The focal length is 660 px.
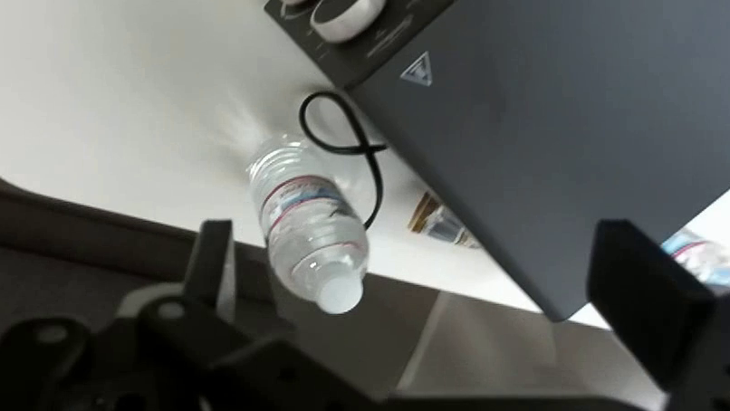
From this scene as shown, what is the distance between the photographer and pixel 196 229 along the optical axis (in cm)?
55.9

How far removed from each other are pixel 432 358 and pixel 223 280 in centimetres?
158.9

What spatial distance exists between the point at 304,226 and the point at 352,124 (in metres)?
0.158

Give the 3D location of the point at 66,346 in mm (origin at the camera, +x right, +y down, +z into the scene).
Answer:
(-47, 22, 101)

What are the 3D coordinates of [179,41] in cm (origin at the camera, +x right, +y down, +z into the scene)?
(-14.0, -12.5, 48.6)

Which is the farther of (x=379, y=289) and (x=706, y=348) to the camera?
(x=379, y=289)

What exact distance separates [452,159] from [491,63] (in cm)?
5.3

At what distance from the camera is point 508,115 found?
1.153ft

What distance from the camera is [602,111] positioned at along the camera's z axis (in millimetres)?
366

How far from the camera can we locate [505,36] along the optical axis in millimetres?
331

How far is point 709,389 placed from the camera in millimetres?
96

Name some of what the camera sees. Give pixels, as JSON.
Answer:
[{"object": "packet", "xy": [444, 221]}, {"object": "black cable", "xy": [371, 153]}]

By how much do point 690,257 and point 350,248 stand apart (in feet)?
0.866

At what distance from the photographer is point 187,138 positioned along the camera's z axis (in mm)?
520

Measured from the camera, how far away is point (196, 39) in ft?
1.606

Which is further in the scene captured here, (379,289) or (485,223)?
(379,289)

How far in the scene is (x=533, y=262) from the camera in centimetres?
40.3

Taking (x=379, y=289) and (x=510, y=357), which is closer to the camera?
(x=510, y=357)
